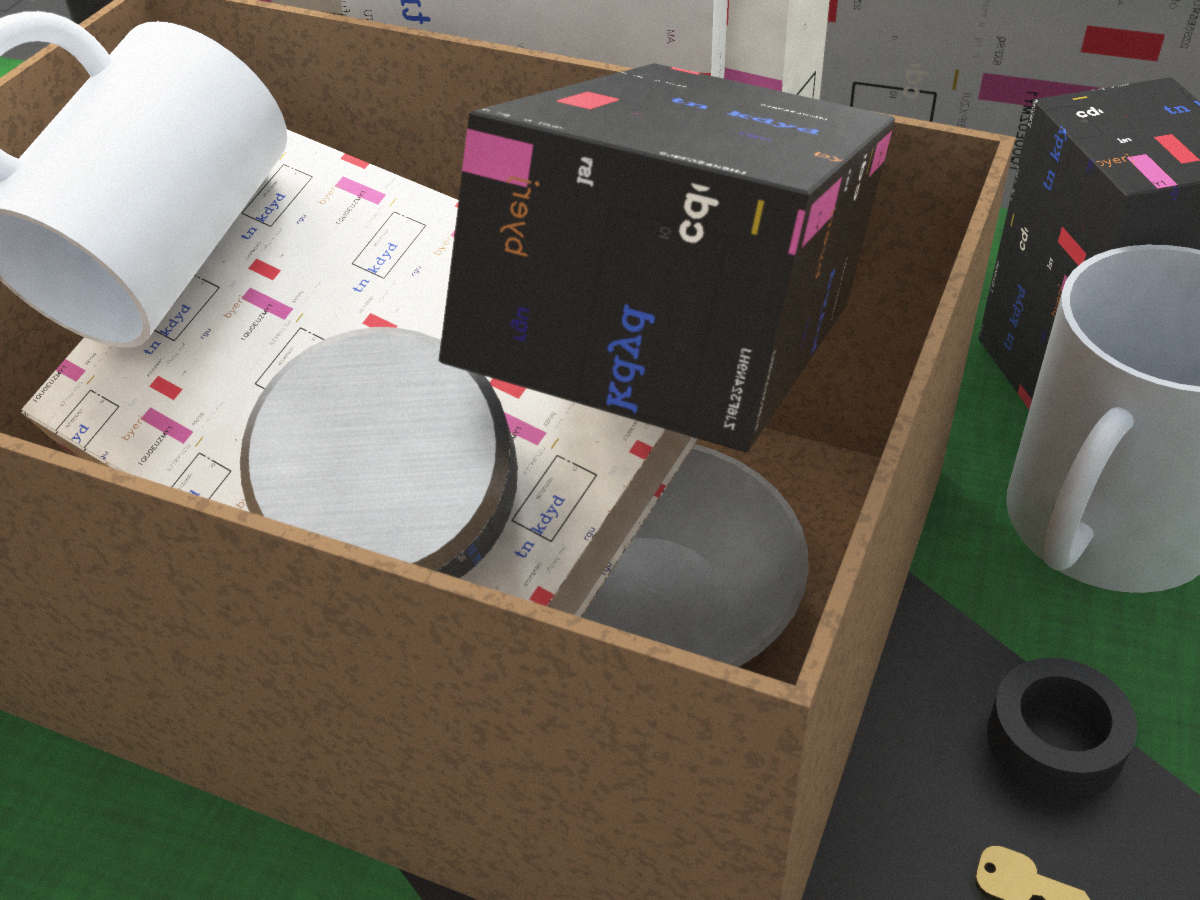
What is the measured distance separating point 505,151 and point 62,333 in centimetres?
32.4

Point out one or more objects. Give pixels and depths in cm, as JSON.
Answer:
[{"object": "key", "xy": [1018, 878], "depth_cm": 44.2}]

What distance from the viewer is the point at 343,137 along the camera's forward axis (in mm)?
586

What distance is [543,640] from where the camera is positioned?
0.321 meters

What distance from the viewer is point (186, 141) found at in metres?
0.464

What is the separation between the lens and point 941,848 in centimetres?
45.4

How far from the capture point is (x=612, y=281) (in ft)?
1.117

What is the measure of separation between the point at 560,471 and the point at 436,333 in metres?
0.078

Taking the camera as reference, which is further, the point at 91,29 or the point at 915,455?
the point at 91,29

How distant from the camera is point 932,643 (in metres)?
0.517

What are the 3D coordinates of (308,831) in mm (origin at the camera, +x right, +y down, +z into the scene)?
(-104, 136, 465)

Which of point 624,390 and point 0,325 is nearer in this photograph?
point 624,390

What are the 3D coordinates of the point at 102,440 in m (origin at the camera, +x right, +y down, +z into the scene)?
(-0.185, -0.004, 0.484)

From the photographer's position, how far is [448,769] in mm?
389

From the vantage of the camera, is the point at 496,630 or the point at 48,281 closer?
the point at 496,630

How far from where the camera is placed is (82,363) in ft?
1.656

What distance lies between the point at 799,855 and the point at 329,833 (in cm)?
17.2

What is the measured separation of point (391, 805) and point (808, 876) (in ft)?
0.474
